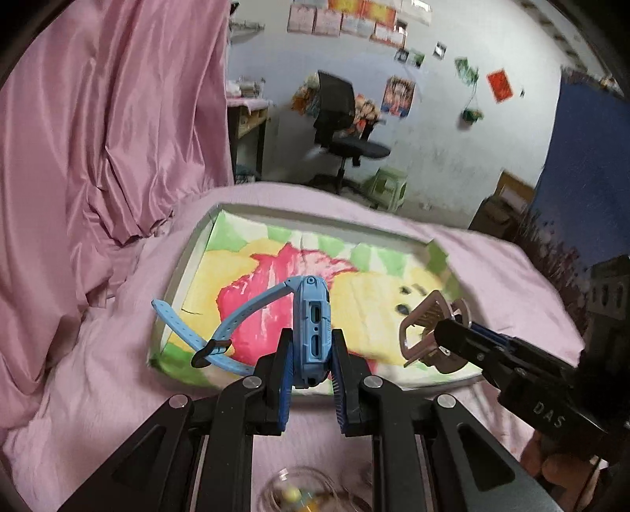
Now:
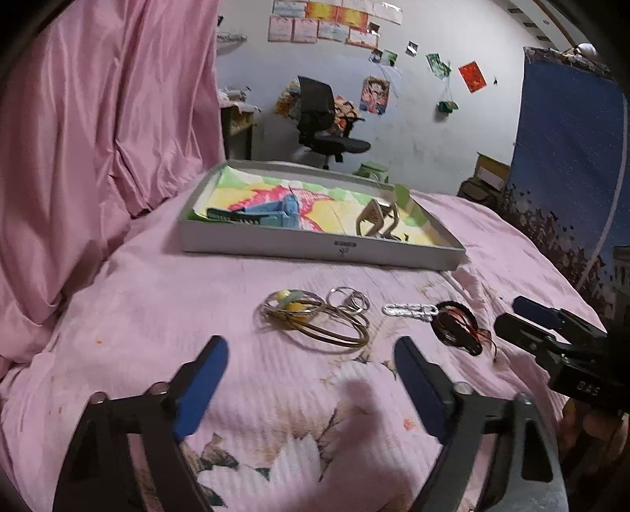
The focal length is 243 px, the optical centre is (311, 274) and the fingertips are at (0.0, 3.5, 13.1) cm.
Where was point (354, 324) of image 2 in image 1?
out of view
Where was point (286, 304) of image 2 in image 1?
[294, 507]
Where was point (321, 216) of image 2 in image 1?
[341, 308]
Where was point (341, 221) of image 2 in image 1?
[365, 319]
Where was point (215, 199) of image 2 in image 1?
[202, 276]
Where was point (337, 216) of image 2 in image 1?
[360, 308]
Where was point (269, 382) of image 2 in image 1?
out of view
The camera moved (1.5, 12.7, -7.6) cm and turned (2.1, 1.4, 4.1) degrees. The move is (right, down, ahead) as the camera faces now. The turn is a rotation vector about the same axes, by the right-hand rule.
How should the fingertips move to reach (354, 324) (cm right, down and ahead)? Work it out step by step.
Same point in image 1: out of view, so can't triangulate
Depth by eye ≈ 17.3 cm
Right of the camera ≈ 3.2 cm
Down from the camera ≈ 3.7 cm
From the fingertips = (right, down, depth) - fingertips = (3.2, 3.7, 17.3) - (0.0, 3.5, 13.1) = (3.2, 0.2, 4.2) cm
Would closing now pinch that exact spot? no
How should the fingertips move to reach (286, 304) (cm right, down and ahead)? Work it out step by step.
Same point in image 1: (294, 507)
Lens distortion: too large to triangulate
Depth by eye ≈ 16.9 cm
Right of the camera = (x - centre x) · depth / focal length = (286 - 311) · 16.9 / 243 = -1.7 cm
Down from the camera = (y - centre y) · depth / focal length = (304 - 274) · 16.9 / 243 = 2.1 cm
From the fingertips = (right, down, depth) - fingertips = (-1.7, 2.1, 16.9) - (0.0, 3.5, 13.1) = (-1.7, -1.4, 3.8) cm
Would closing now pinch that exact spot? no
